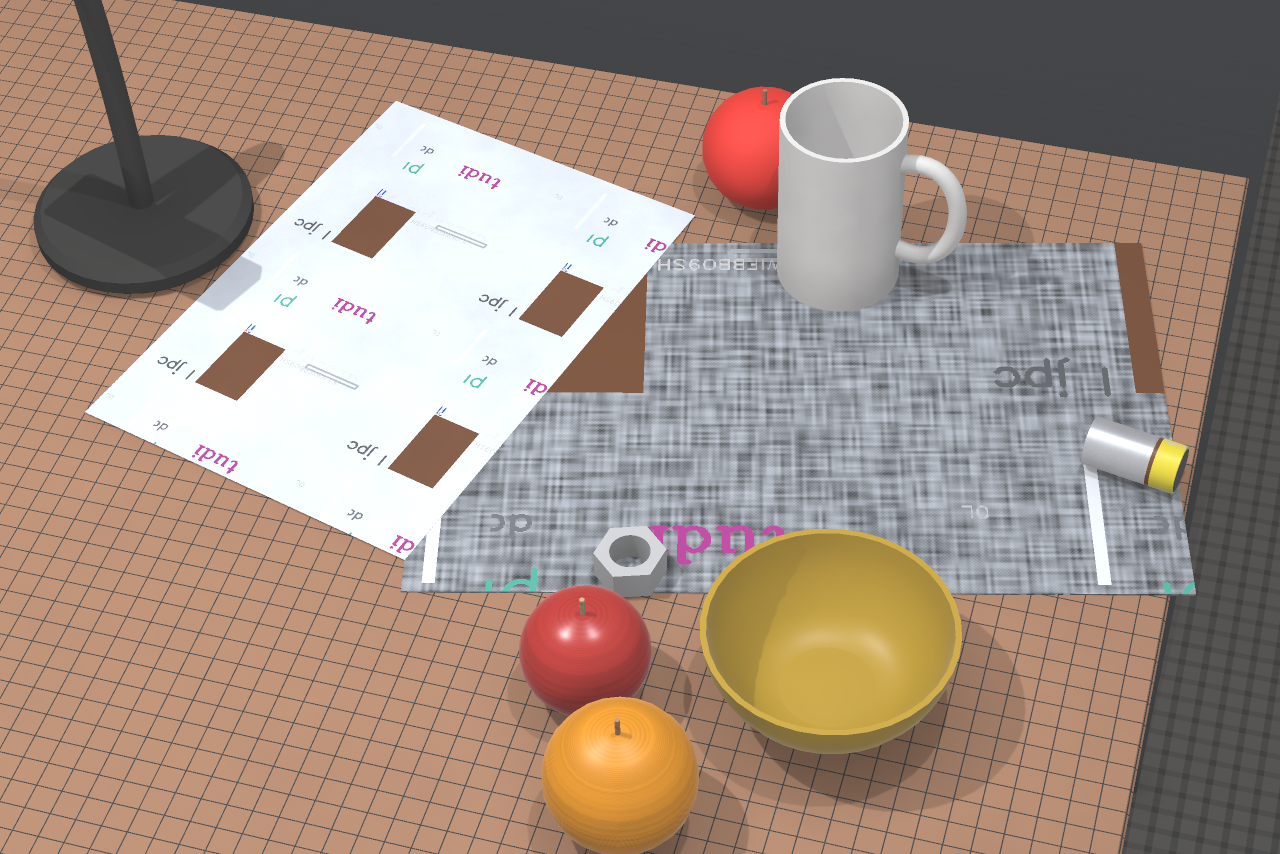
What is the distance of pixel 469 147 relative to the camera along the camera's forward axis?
4.999 ft

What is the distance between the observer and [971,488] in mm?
1332

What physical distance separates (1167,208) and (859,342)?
0.693 ft

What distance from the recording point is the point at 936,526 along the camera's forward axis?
131.5cm

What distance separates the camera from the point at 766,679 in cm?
124.7

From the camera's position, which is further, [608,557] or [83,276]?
[83,276]

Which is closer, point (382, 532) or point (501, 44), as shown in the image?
point (382, 532)

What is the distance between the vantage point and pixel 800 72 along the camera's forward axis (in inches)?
71.15

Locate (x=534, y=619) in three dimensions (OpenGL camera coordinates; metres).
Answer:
(-0.050, -0.092, -1.218)

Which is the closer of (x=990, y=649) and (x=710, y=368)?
(x=990, y=649)

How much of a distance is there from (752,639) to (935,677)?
0.307 ft

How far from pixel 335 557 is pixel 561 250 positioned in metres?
0.25

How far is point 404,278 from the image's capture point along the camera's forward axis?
1.45 meters

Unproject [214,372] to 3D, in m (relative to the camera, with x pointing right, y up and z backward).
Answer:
(-0.233, 0.030, -1.403)

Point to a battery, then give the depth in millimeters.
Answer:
(1134,455), 1314 millimeters

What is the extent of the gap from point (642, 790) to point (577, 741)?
0.123 feet

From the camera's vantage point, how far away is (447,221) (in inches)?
58.28

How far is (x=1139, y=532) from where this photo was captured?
1309 millimetres
